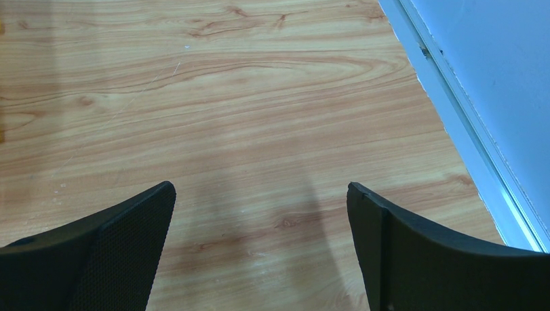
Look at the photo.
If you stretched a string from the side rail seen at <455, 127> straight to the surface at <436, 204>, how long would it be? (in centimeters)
9.1 centimeters
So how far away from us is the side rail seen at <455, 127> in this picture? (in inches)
10.1 inches
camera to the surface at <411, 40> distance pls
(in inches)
11.5 inches
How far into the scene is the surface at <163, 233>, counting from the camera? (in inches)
5.4 inches
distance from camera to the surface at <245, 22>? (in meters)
0.246 meters
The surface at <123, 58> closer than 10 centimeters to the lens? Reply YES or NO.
NO
